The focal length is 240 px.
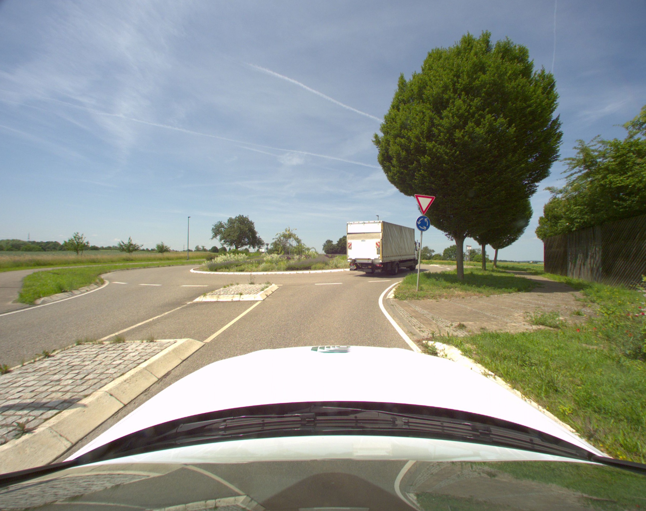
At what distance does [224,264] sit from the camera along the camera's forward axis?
21.2 m

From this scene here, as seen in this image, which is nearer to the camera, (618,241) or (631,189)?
(631,189)

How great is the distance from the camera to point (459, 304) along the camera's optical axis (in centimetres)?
728

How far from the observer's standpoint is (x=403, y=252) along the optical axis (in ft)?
60.7

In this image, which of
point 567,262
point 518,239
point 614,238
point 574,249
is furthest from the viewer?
point 518,239

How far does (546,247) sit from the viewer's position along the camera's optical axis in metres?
19.5

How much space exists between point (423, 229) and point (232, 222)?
223 feet

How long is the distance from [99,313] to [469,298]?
11133mm

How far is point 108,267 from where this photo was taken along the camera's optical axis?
25868 mm

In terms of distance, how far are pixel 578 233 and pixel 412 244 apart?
32.1 ft

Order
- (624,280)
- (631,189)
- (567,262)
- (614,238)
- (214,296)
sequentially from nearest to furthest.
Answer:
(214,296) < (631,189) < (624,280) < (614,238) < (567,262)

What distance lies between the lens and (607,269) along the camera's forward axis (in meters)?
11.5

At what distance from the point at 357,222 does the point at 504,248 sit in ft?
58.5

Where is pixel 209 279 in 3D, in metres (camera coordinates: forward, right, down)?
(15.07, -7.38, 1.58)

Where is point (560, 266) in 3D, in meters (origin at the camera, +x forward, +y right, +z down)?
(16.74, 16.16, 0.82)

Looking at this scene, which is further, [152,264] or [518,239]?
[152,264]

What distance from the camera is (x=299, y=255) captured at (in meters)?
24.5

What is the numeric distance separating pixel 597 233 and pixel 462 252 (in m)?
7.43

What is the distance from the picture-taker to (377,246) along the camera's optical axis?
15059mm

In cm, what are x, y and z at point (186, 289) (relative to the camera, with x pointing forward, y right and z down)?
(1107, -647, 159)

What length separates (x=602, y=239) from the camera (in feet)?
38.9

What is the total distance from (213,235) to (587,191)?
7037 cm

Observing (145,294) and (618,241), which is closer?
(145,294)
